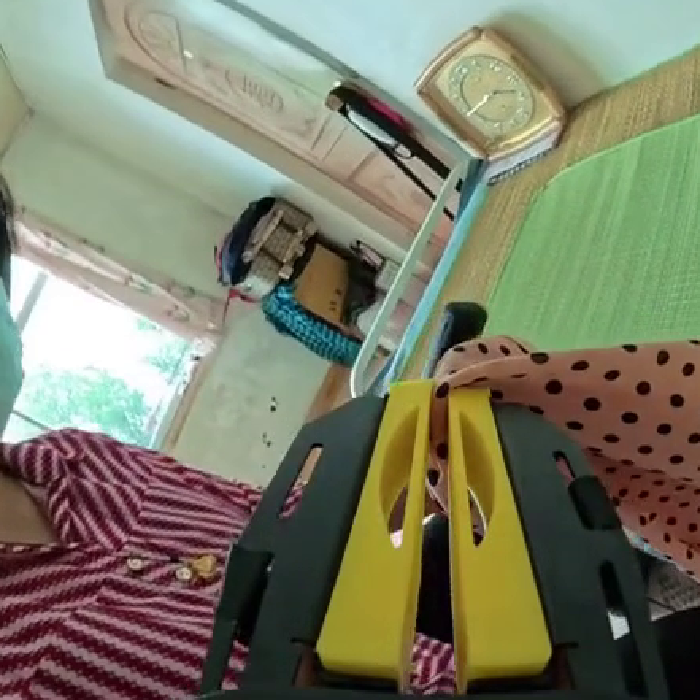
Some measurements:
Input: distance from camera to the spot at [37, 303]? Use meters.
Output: about 3.012 m
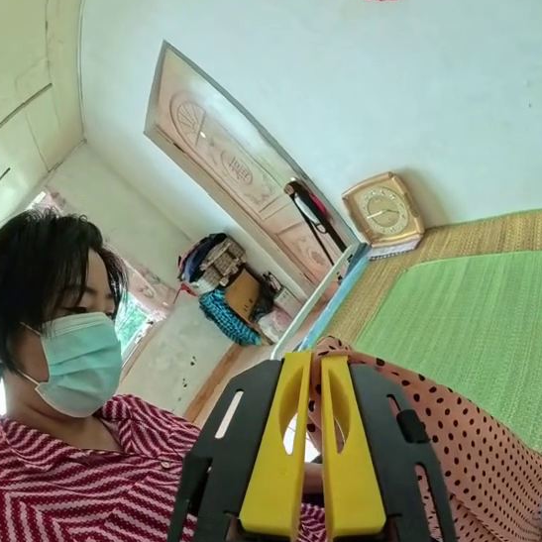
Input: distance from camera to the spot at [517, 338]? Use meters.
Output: about 0.549 m
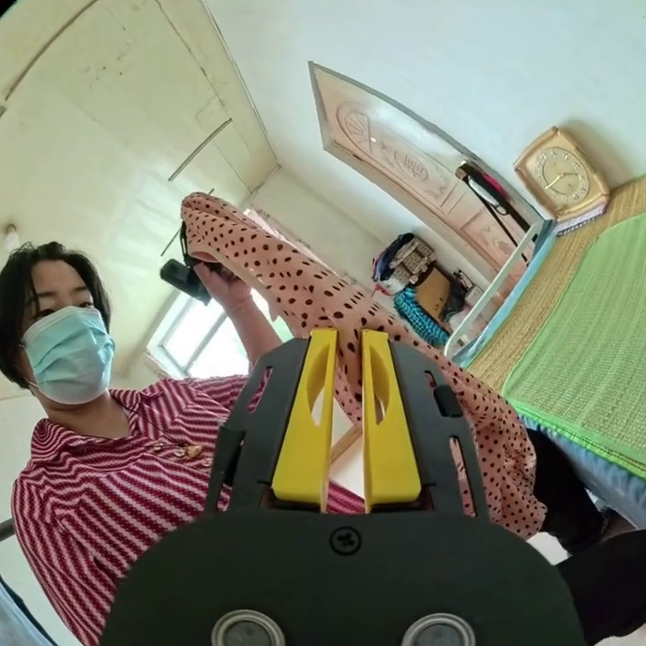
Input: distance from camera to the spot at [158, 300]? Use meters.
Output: about 3.282 m
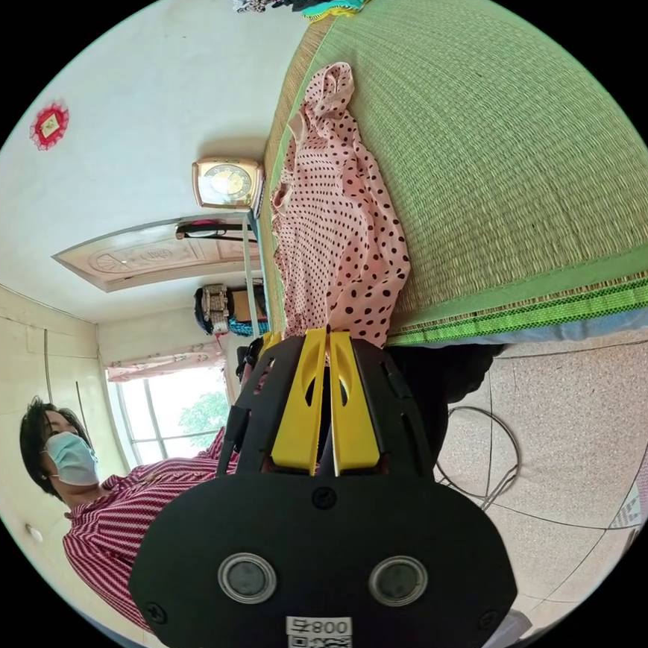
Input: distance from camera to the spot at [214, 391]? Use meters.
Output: about 2.947 m
